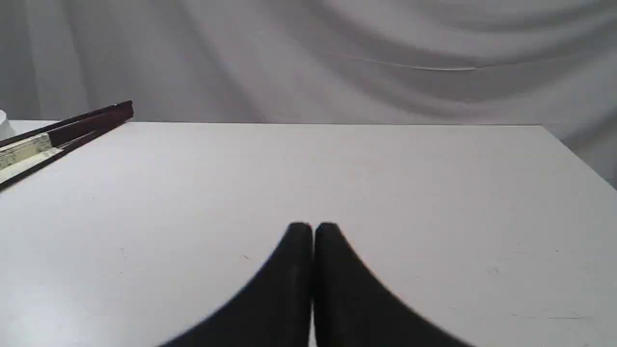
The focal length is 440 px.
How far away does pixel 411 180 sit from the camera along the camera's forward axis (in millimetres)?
543

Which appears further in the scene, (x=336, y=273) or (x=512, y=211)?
(x=512, y=211)

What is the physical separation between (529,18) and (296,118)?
800 mm

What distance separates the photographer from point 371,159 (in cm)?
59.0

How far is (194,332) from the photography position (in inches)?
2.53

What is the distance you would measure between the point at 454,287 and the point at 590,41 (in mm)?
1329

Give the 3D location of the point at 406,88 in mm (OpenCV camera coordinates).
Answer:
(309, -195, 1468)

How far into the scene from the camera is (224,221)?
0.472m

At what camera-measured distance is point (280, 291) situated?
79 millimetres

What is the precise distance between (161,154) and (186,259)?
22.1cm

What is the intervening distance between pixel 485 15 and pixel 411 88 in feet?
1.021

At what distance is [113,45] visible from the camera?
1.393 metres

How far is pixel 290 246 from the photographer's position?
10.0 centimetres

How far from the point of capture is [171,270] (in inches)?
16.08

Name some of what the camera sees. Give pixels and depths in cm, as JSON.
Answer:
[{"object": "folding fan", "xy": [62, 137], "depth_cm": 62.1}]

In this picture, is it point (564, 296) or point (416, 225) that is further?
point (416, 225)

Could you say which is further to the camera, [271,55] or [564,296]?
[271,55]

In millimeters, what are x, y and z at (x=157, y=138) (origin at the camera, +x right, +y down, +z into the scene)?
(-231, -12, 648)
